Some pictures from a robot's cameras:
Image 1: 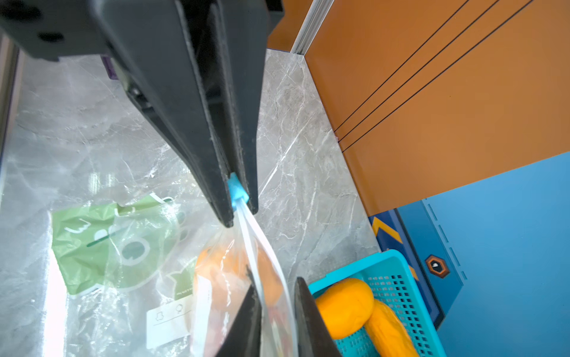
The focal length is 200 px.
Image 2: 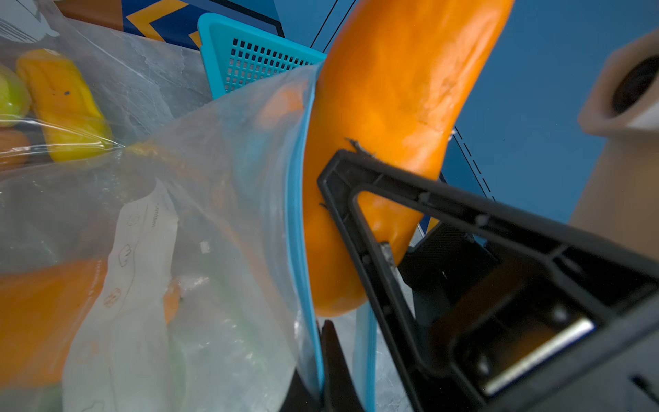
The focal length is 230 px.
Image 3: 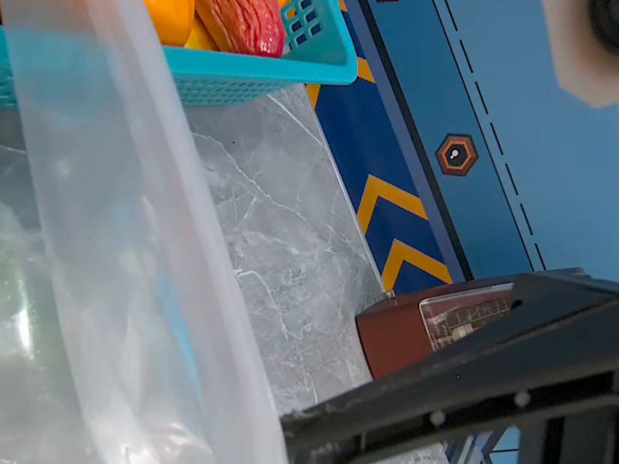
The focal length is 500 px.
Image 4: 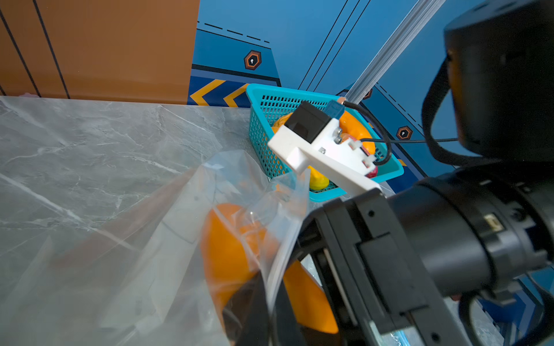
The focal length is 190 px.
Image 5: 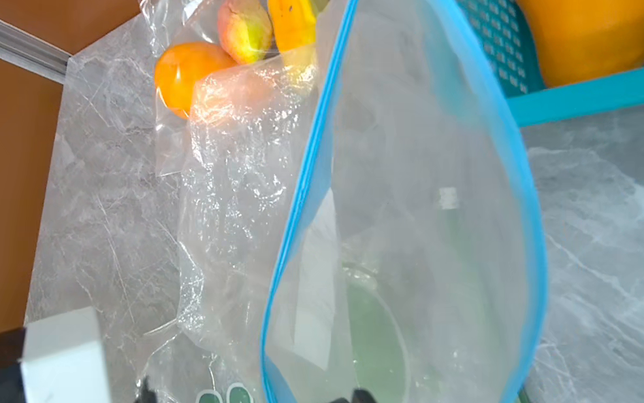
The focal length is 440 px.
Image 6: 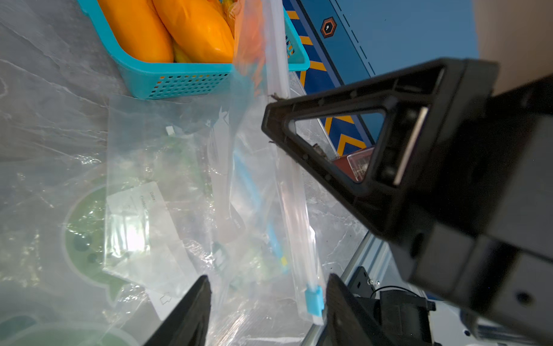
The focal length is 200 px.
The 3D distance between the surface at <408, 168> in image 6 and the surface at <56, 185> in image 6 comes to 31 cm.
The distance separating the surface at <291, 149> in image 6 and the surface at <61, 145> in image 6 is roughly 27 cm.
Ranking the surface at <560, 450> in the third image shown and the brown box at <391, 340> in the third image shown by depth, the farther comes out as the brown box at <391, 340> in the third image shown.
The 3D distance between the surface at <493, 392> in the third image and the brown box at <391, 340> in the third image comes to 41 cm.
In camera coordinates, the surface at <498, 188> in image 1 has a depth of 34 cm.
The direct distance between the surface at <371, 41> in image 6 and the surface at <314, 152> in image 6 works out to 54 cm.
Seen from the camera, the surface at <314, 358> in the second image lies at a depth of 7 cm.
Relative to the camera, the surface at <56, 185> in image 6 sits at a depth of 21 cm.
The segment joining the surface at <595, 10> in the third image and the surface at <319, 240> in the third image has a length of 40 cm.
